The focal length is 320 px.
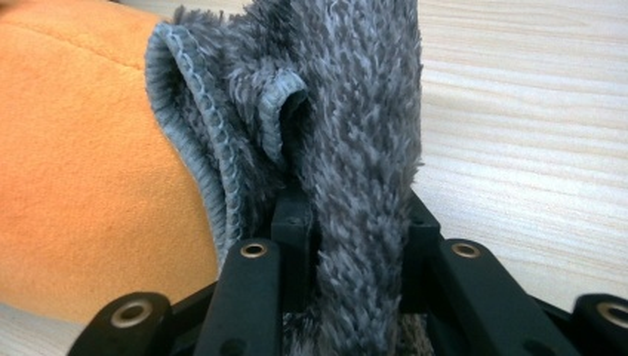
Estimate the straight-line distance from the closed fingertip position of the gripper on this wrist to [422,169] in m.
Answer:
0.08

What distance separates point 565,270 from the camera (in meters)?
0.14

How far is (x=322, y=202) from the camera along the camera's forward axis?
0.239 feet

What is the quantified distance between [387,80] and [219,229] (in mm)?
63

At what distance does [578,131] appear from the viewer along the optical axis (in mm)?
173

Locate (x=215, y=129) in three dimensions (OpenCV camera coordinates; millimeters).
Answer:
(-26, -12, 84)

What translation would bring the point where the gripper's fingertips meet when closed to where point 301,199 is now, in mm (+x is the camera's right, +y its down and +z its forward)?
(-12, -1, -30)

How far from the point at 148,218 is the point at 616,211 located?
0.20 m

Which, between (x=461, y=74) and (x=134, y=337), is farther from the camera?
(x=461, y=74)

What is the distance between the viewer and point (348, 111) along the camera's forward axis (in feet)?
0.23

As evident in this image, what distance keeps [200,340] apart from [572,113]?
8.52 inches

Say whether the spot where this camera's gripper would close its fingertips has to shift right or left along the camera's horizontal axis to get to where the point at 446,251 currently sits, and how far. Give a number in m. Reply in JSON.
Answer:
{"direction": "right", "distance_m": 0.020}

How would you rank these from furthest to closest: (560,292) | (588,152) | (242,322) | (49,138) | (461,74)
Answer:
(461,74), (588,152), (560,292), (49,138), (242,322)

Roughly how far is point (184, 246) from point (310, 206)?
5.9cm

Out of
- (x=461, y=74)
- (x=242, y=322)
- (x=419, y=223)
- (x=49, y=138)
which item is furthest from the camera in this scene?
(x=461, y=74)

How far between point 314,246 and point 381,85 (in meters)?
0.04

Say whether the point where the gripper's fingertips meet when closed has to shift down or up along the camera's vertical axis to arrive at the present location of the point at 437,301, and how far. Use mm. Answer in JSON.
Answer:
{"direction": "down", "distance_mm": 20}

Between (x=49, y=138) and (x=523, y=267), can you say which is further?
(x=523, y=267)

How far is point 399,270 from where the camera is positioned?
0.07m

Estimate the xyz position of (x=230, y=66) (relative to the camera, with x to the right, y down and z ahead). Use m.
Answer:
(-0.023, -0.030, 0.088)

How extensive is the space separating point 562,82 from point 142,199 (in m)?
0.23

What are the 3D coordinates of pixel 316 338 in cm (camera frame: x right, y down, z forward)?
(0.1, 3.9, 7.9)

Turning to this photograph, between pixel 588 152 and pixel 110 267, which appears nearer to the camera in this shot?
pixel 110 267

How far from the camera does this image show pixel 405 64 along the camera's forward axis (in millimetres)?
69

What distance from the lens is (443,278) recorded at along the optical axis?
0.215 ft

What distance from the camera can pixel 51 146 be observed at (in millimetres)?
107

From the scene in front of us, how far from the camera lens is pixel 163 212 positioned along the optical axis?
0.11 metres
